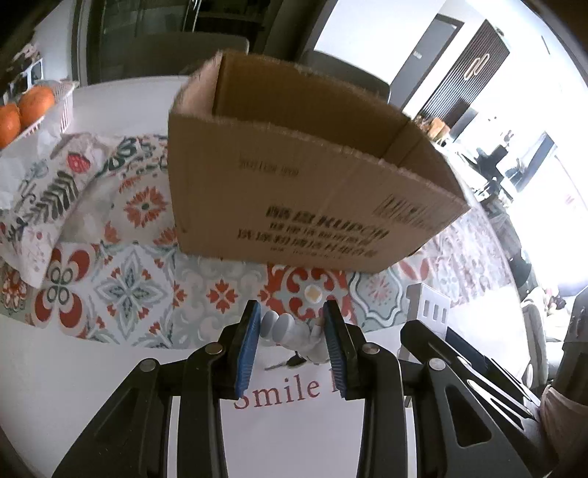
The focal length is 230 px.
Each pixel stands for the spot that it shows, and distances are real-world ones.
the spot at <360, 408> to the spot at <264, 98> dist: 33.7 cm
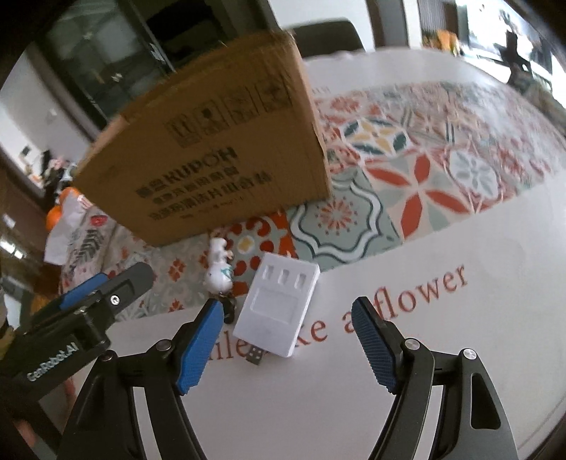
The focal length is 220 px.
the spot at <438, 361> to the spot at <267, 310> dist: 12.2 cm
